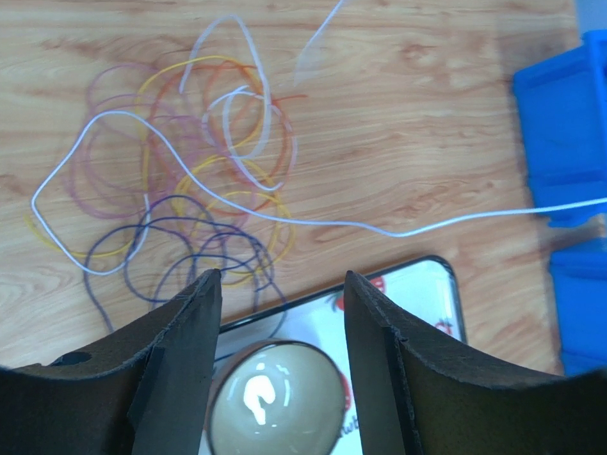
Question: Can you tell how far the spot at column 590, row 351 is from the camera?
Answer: 61.1 centimetres

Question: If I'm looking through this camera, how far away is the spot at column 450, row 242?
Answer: 54.6 centimetres

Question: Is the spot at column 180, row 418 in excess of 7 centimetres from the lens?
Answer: yes

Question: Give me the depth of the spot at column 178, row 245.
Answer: 38.2 centimetres

